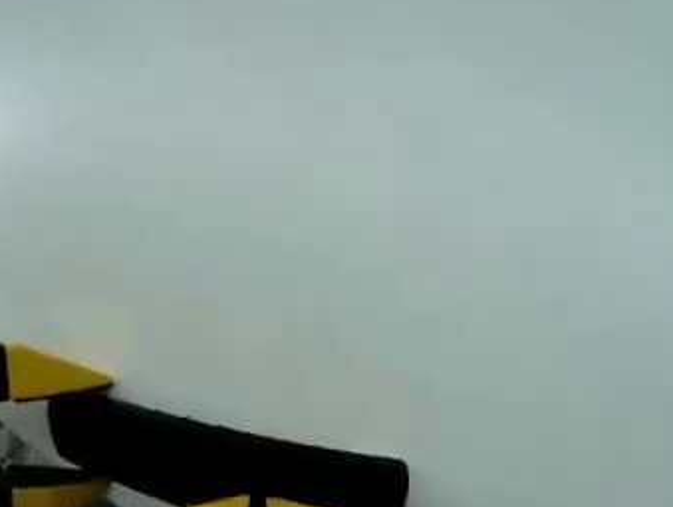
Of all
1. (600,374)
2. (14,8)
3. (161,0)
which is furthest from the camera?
(14,8)

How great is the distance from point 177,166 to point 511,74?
5.69 inches

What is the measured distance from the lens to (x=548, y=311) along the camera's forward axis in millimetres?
129

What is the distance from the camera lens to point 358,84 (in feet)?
0.52

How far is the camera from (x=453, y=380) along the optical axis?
0.13 metres

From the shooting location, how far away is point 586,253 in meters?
0.13

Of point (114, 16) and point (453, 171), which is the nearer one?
point (453, 171)

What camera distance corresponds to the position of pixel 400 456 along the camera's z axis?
127 mm

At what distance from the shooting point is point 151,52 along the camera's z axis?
0.19m

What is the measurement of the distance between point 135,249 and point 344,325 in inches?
3.75

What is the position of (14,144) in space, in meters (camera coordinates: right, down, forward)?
(-0.199, -0.077, 0.203)

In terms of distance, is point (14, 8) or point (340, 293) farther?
point (14, 8)

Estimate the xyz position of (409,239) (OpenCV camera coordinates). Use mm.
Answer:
(25, -5, 143)

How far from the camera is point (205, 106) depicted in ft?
0.57

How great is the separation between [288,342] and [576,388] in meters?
0.10

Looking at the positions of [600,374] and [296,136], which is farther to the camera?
[296,136]

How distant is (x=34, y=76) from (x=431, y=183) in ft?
0.86

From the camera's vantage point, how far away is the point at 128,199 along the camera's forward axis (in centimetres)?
17.2

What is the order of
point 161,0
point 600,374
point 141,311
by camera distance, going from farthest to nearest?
point 161,0, point 141,311, point 600,374

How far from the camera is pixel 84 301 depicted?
6.51 inches

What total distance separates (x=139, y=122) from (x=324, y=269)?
4.62 inches

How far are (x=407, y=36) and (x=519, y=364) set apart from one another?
132 mm

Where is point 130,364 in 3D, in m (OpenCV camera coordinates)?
(-0.085, 0.046, 0.154)
